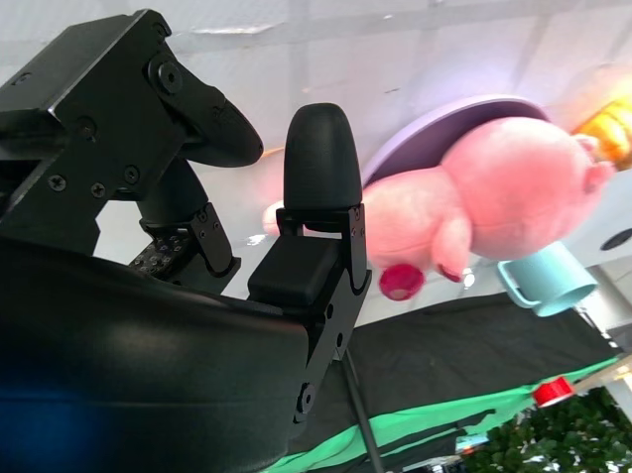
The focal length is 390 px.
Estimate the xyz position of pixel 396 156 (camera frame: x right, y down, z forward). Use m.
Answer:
(0.063, -0.063, 0.306)

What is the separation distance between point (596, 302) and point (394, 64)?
4.665 ft

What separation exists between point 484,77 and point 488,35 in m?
0.035

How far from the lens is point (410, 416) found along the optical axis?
84.7 centimetres

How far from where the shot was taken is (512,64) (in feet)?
0.970

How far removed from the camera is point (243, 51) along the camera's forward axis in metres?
0.219

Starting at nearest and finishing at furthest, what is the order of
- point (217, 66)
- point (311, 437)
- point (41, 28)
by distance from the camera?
1. point (41, 28)
2. point (217, 66)
3. point (311, 437)

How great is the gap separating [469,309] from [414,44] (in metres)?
0.845

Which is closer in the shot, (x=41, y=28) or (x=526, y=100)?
(x=41, y=28)

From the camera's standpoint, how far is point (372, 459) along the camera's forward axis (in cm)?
76.6

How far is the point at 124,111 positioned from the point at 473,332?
992mm

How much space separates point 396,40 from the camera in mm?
247

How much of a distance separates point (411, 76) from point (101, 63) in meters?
0.241

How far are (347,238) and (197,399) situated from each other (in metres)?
0.070

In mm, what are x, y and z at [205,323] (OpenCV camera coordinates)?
(-19, 15, 69)

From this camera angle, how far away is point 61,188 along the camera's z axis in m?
0.066

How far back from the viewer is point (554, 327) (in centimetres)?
95.5

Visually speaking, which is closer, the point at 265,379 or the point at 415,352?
the point at 265,379

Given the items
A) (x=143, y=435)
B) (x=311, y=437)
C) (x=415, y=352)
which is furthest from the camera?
(x=415, y=352)

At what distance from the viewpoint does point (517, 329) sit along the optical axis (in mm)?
947

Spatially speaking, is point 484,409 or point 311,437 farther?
point 484,409

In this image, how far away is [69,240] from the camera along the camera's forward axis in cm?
6.8

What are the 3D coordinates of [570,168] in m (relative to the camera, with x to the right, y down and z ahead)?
(0.168, -0.045, 0.255)
